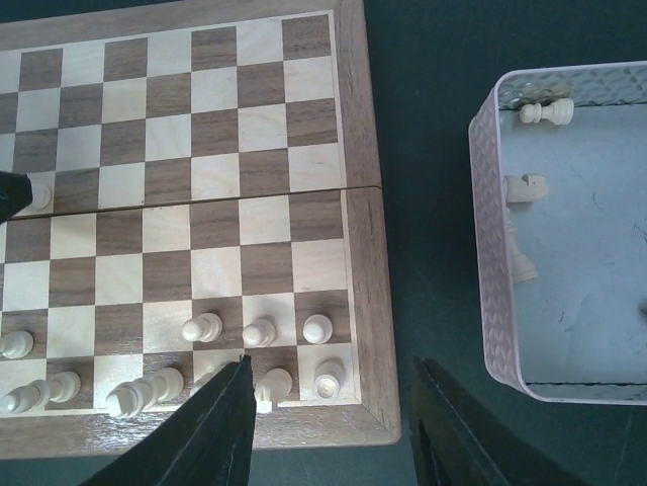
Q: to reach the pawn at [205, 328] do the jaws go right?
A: no
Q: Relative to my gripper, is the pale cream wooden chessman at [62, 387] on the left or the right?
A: Left for the pale cream wooden chessman at [62, 387].
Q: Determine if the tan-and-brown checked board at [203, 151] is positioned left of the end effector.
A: yes
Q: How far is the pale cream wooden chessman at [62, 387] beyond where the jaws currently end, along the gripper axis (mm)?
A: Around 89 mm forward.
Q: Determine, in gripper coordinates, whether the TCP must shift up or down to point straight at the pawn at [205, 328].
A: It's down.
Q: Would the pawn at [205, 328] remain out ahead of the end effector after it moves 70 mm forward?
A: yes
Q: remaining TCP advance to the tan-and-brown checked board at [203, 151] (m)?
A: Approximately 0.174 m.
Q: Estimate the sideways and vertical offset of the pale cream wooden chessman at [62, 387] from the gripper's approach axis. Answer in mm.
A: Go 150 mm left and 98 mm down.
